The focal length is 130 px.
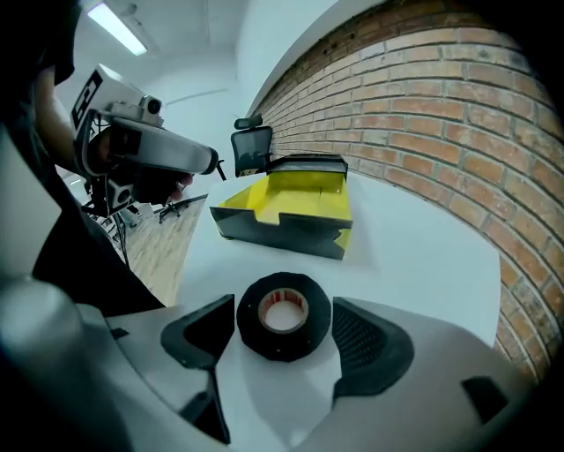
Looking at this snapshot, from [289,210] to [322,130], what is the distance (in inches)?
25.72

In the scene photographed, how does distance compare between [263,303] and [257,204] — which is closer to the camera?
[263,303]

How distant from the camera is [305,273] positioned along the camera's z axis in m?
0.147

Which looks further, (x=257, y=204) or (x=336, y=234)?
(x=257, y=204)

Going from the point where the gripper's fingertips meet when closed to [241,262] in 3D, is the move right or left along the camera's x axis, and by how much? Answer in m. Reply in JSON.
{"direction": "left", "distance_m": 0.044}

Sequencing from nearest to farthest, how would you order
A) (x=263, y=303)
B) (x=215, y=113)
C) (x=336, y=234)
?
1. (x=263, y=303)
2. (x=336, y=234)
3. (x=215, y=113)

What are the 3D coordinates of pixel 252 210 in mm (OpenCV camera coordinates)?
(-35, -25, 156)

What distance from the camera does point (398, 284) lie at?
4.68 inches

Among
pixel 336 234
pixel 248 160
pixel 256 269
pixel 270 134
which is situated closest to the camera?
pixel 336 234

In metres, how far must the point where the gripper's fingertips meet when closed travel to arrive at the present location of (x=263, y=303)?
0.014

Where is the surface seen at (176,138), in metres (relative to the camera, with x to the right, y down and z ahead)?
(-0.078, -0.069, 0.072)

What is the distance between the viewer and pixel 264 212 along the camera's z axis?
0.880 feet

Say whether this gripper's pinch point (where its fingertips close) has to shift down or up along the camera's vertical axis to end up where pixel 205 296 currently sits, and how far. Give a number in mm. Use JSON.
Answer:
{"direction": "down", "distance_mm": 20}

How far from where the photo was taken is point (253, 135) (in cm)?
130.0

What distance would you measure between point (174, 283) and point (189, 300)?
1.283 metres

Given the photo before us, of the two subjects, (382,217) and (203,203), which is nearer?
(382,217)

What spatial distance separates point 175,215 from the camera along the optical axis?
2.203m

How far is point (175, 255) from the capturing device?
4.230 ft

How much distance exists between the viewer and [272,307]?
0.115 meters

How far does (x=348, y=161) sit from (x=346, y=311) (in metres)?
0.648

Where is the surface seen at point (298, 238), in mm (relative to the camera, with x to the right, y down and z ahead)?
(20, 9, 156)

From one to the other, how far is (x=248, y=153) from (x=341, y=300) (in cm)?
168.3

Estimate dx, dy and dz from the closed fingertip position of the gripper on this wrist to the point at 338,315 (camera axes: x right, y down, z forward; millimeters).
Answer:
(50, 11, -19)

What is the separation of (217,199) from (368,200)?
1.384 feet

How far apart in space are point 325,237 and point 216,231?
0.617ft

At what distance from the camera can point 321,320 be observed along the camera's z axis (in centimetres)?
9.1

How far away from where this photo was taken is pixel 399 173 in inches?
13.30
